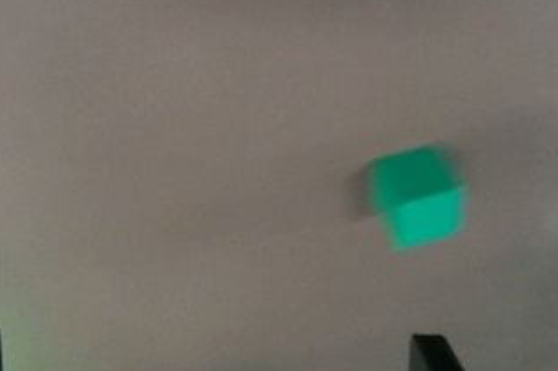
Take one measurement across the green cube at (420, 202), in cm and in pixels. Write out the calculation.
Actual size ≈ 7.0 cm
Edges: (404, 152), (433, 240)
Apparent size = √((433 − 404)² + (240 − 152)²) = 93 px
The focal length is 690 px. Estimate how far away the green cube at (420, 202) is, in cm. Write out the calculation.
Distance = focal length × actual size ÷ apparent size = 690 × 7.0 ÷ 93 = 51.9 cm
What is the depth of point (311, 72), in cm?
46.7
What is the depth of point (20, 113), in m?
0.438
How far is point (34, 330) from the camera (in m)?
0.569
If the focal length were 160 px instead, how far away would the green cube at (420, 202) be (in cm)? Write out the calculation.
Distance = focal length × actual size ÷ apparent size = 160 × 7.0 ÷ 93 = 12.0 cm
